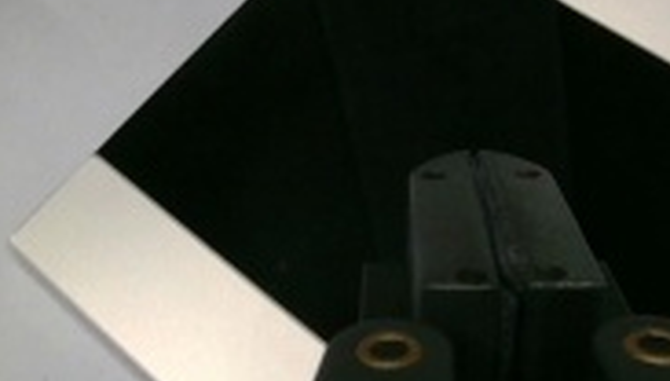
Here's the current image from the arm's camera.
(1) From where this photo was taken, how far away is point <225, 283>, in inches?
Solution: 7.3 in.
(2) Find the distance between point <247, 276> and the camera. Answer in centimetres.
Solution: 18.2 cm.
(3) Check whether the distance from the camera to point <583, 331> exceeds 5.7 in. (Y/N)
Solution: N.
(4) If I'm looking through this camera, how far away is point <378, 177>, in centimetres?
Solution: 18.5 cm.
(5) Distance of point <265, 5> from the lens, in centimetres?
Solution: 21.1 cm.
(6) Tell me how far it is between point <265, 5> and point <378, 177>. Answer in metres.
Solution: 0.059 m.
